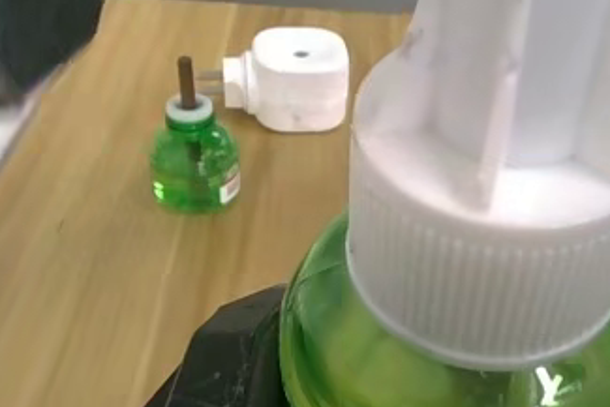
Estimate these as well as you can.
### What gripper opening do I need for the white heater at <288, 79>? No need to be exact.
7 centimeters

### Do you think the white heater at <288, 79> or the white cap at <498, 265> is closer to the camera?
the white cap

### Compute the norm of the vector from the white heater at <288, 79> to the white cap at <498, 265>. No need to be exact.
37 centimeters

